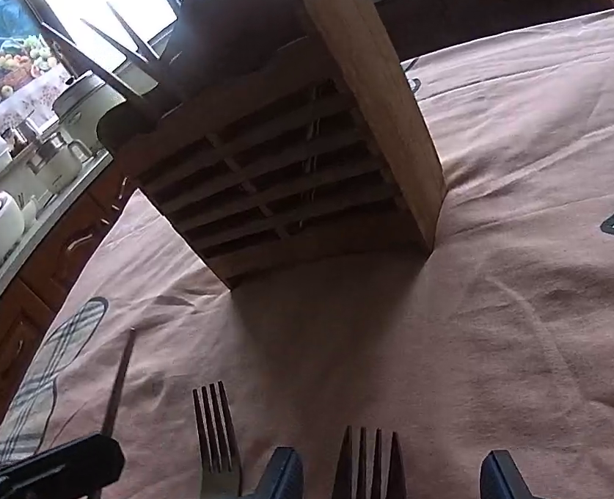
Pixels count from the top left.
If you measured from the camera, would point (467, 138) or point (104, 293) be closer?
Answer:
point (467, 138)
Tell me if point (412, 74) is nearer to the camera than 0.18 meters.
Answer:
no
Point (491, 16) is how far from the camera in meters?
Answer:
1.036 meters
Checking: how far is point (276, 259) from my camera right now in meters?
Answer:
0.258 meters
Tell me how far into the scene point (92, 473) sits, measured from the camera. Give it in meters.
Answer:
0.132 meters
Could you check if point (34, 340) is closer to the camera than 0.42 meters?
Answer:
no
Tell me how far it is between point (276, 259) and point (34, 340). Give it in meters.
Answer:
1.029 meters
